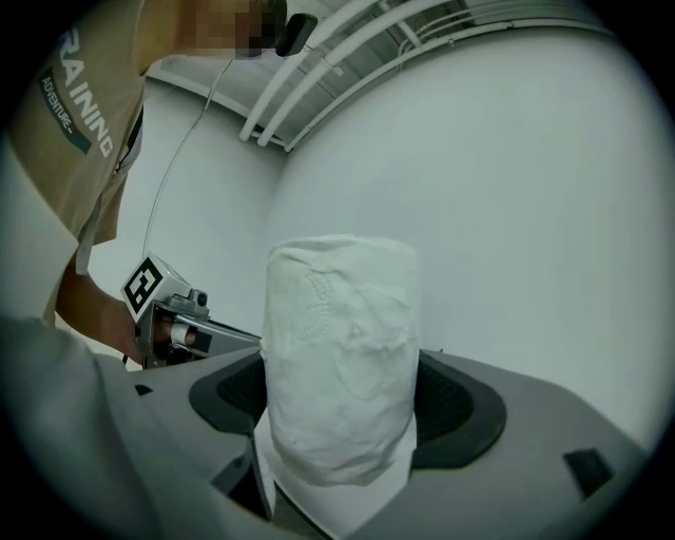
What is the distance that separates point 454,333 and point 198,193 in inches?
59.52

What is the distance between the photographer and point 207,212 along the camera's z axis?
2.952 feet

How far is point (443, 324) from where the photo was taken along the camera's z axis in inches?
10.41

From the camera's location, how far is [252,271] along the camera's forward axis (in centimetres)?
108.4

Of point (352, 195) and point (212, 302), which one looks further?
point (212, 302)

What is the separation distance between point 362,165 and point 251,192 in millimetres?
1037

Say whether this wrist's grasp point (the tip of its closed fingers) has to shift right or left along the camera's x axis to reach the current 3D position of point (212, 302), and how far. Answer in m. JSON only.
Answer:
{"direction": "left", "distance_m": 0.801}

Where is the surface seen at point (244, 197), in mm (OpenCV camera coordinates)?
(-755, -571, 1109)

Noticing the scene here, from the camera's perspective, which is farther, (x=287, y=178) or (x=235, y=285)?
(x=287, y=178)

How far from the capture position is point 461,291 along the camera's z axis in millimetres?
256

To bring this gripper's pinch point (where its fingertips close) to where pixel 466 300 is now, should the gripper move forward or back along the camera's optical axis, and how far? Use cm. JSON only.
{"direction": "forward", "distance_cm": 13.9}

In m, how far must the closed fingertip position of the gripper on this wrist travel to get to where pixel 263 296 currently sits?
0.944

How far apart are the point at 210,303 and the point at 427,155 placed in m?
1.298

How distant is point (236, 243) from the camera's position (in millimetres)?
1032

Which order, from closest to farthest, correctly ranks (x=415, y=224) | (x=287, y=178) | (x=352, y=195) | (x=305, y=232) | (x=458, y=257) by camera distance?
1. (x=458, y=257)
2. (x=415, y=224)
3. (x=352, y=195)
4. (x=305, y=232)
5. (x=287, y=178)

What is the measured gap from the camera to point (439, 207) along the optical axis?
1.054 feet

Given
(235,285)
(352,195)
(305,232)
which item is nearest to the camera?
(352,195)

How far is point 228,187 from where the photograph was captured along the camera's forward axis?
1.021 m

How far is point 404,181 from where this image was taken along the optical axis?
40.4 cm

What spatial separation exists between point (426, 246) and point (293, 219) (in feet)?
2.347

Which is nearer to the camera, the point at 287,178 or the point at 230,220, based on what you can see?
the point at 230,220

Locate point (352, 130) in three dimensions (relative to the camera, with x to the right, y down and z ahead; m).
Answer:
(0.078, -0.742, 0.692)

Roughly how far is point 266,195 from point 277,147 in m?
0.668

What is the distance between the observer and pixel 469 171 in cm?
27.7

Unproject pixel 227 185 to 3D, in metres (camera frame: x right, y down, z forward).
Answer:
(-0.869, -0.657, 1.016)

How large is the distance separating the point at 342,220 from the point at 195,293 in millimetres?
478

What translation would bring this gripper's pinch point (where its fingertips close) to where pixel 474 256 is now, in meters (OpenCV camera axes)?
(0.268, -0.076, 0.145)
